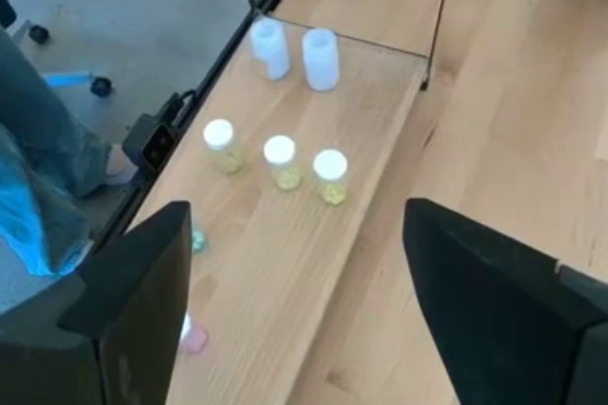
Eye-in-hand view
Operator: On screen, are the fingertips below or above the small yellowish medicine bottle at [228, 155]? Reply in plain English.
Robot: The fingertips appear below the small yellowish medicine bottle at [228, 155] in the photo.
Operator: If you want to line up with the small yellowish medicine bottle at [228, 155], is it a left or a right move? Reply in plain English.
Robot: The small yellowish medicine bottle at [228, 155] is positioned to the gripper's left.
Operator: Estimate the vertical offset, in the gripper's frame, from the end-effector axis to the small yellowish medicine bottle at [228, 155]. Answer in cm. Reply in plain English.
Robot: The TCP, moving up or down in the gripper's own frame to center on the small yellowish medicine bottle at [228, 155], needs to go 12.9 centimetres down.
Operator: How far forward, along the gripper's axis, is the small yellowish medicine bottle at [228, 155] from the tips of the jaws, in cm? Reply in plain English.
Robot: Along where the gripper points, the separation between its tips and the small yellowish medicine bottle at [228, 155] is 34.4 centimetres.
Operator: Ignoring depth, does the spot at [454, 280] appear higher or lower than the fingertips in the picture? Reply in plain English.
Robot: The spot at [454, 280] is lower in the picture.
